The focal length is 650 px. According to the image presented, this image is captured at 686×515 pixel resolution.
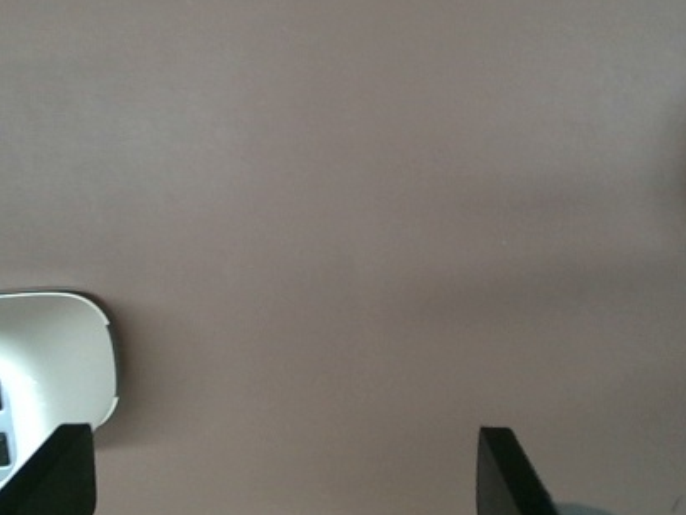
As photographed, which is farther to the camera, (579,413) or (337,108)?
(579,413)

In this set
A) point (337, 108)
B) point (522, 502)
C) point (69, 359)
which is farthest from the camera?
point (337, 108)

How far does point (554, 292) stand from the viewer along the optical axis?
630mm

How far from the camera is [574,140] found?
0.610m

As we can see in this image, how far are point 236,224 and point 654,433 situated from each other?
17.94 inches

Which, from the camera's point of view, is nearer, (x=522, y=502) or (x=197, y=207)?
(x=522, y=502)

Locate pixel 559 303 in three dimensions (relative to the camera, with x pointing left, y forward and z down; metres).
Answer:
(-0.207, 0.632, 0.044)

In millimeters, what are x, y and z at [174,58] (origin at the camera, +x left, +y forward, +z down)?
(156, 589, -185)

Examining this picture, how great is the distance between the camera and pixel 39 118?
594 mm

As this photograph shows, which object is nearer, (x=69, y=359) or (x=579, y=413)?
(x=69, y=359)

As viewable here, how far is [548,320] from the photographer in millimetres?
634

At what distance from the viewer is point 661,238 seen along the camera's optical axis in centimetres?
62.5

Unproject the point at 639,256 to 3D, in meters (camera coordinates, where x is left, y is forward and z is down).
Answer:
(-0.283, 0.627, -0.001)

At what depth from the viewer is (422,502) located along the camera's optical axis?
65.8 cm

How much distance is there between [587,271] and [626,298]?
46mm

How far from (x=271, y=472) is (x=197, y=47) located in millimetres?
413

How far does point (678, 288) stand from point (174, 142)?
1.640ft

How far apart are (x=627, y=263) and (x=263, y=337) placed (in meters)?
0.356

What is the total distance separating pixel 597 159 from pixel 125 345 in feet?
1.585

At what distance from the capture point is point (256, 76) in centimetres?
59.3

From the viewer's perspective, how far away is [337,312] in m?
0.628

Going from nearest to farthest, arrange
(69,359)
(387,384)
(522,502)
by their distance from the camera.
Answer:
1. (522,502)
2. (69,359)
3. (387,384)

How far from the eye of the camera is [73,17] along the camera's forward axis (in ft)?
1.906
